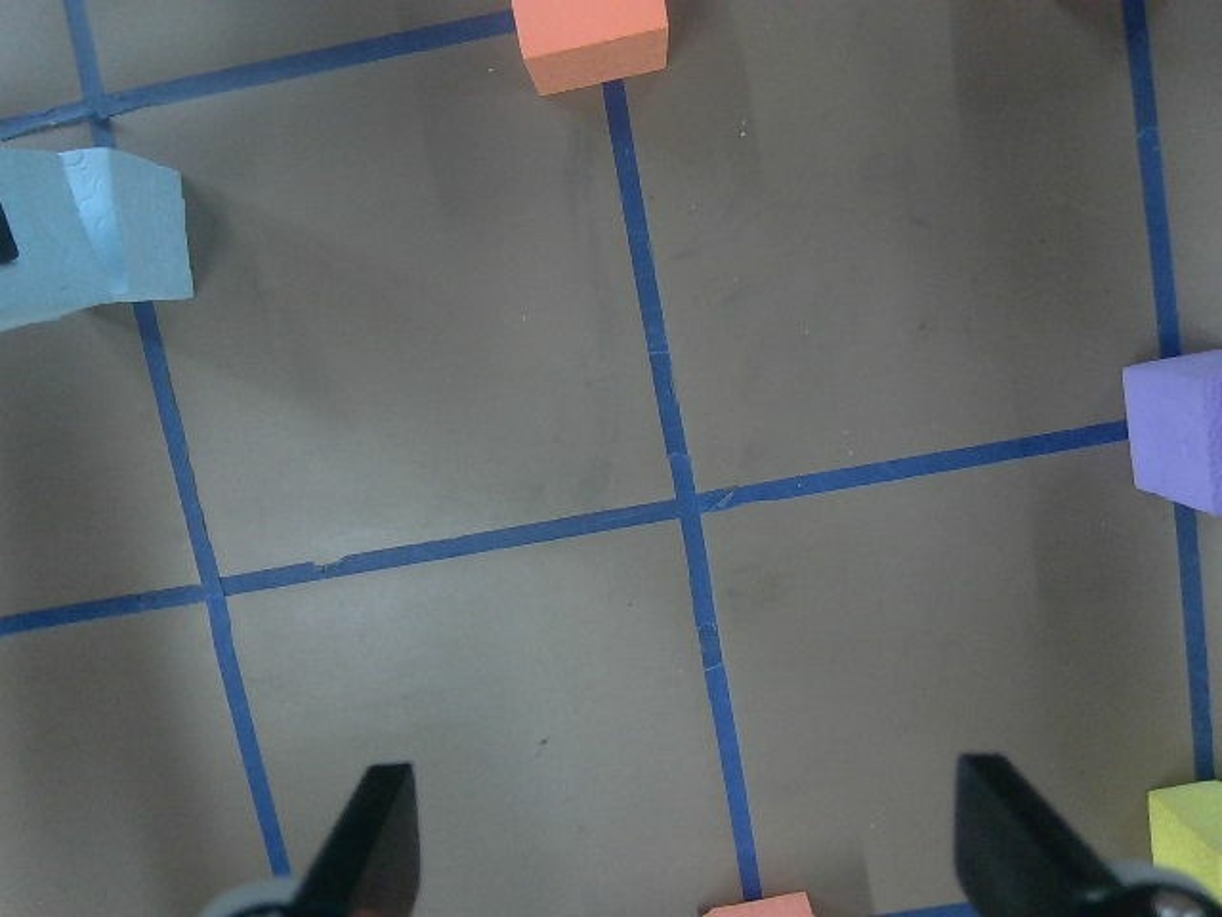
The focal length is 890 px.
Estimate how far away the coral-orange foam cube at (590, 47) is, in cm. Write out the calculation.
True size: about 6.2 cm
Endpoints: (522, 47), (665, 47)
Apparent size = 665 - 522 = 143 px
Depth = focal length * true size / apparent size = 890 * 6.2 / 143 = 38.6 cm
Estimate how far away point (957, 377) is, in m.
0.422
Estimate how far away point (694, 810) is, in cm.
45.8
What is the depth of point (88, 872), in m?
0.476
